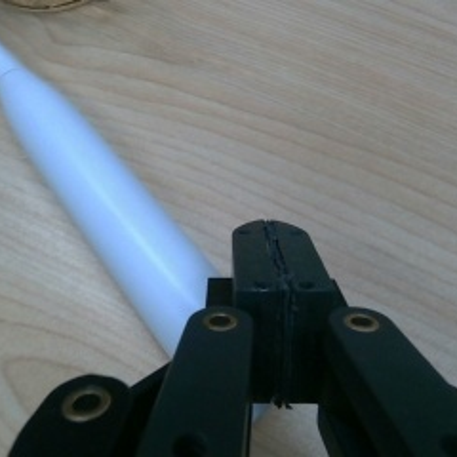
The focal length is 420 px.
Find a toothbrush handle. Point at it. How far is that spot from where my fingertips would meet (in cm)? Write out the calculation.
Where the fingertips would meet: at (264, 252), depth ≈ 11.2 cm
Toothbrush handle: at (99, 210), depth ≈ 13.4 cm
Forward = object depth - fingertip depth = 13.4 - 11.2 = 2.2 cm
Right of the fingertips ≈ -5.1 cm
Down from the fingertips ≈ -1.2 cm
Total distance = √(forward² + right² + down²) = √(2.2² + (-5.1)² + (-1.2)²) = 5.7 cm
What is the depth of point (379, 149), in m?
0.158
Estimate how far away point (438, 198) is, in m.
0.147
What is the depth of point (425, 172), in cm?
15.2
